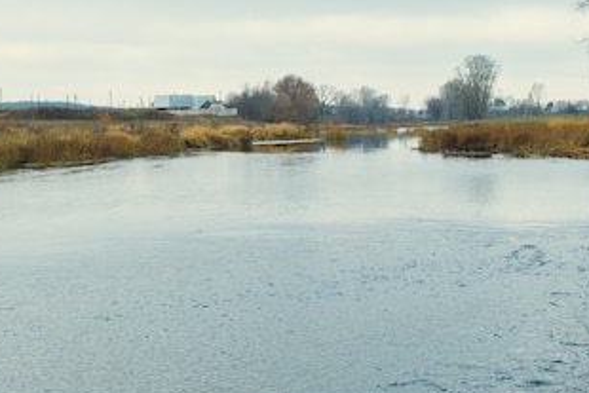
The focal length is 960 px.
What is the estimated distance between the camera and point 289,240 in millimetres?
18839

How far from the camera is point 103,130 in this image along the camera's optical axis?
62.1 metres

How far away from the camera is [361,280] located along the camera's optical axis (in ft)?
47.6

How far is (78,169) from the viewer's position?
40.9m

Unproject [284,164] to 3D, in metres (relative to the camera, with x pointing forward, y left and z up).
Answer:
(44.39, 0.50, 1.49)

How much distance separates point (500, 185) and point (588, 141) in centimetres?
2131

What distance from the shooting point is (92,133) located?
54769 millimetres

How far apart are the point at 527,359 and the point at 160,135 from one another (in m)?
50.3

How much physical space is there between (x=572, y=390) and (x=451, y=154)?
43124 millimetres

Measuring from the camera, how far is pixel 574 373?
9541mm

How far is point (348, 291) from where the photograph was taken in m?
13.7

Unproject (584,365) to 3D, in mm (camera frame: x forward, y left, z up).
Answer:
(9811, -2883, -1690)

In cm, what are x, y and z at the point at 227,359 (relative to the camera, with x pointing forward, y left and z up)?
(998, 70, -170)

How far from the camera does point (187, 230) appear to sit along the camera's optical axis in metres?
20.2

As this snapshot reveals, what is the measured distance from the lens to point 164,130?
66.1 metres

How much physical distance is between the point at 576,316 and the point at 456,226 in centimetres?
875
